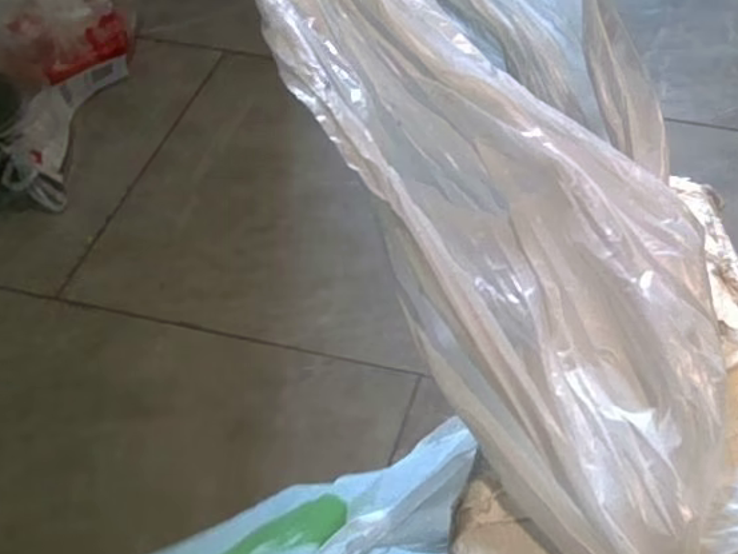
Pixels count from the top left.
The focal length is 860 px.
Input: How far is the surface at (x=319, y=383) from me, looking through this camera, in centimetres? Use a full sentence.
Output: The range from the camera to the surface at (x=319, y=383) is 88.1 centimetres.
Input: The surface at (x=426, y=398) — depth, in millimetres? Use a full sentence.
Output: The surface at (x=426, y=398) is at a depth of 845 millimetres.
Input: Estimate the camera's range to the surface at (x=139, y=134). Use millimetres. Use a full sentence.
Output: The surface at (x=139, y=134) lies at roughly 1135 millimetres from the camera.
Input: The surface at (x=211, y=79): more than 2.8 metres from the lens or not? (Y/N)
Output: N.
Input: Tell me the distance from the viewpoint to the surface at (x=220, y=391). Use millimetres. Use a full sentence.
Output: The camera sees the surface at (x=220, y=391) at a depth of 895 millimetres.
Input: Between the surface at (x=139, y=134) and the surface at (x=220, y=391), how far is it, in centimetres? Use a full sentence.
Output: The surface at (x=220, y=391) and the surface at (x=139, y=134) are 39.8 centimetres apart.
